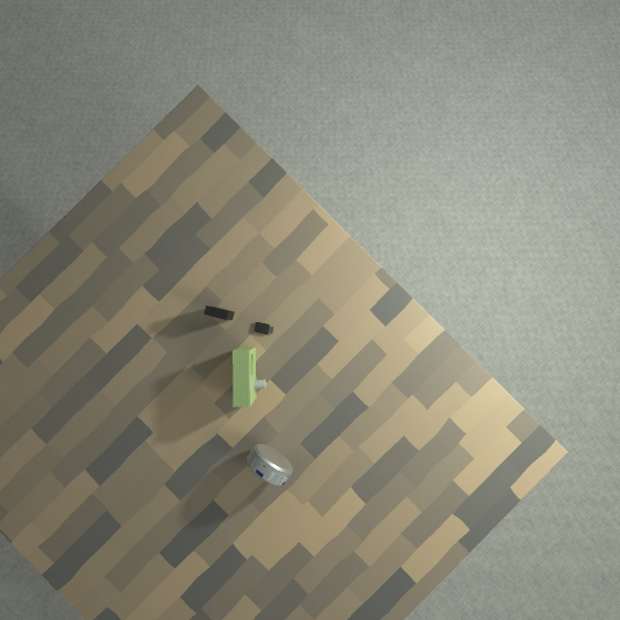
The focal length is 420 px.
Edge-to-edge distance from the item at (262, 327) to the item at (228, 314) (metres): 0.047 metres
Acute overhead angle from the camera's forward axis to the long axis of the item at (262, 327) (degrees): 78 degrees
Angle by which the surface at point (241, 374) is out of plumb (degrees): 90 degrees
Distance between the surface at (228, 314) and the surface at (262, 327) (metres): 0.078 metres
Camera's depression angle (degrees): 89 degrees
